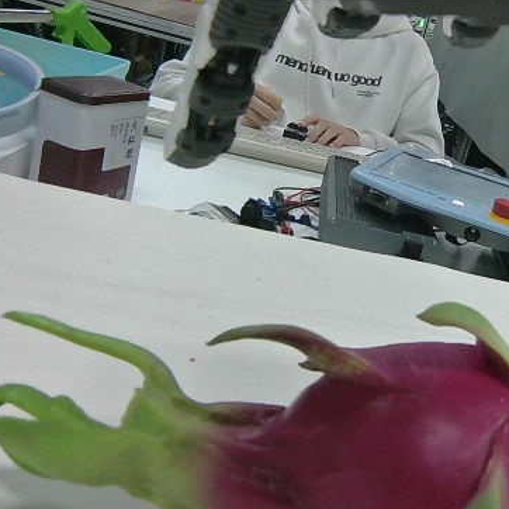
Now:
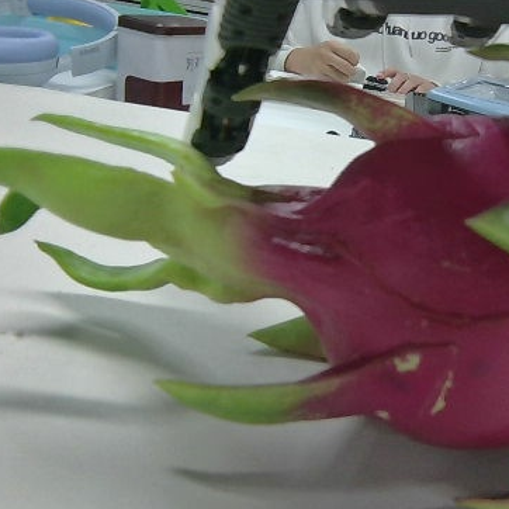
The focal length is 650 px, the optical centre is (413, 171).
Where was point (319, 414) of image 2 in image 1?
out of view
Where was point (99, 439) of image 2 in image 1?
out of view
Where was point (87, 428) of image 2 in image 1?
out of view
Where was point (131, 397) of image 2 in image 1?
out of view
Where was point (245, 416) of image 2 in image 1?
out of view
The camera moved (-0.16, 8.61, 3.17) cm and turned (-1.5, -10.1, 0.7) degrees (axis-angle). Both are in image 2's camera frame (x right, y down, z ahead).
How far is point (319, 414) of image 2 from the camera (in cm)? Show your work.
In image 1: out of view, so can't triangulate
Estimated depth ≈ 13.9 cm
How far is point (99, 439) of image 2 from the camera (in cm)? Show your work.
In image 1: out of view, so can't triangulate
Estimated depth ≈ 15.7 cm
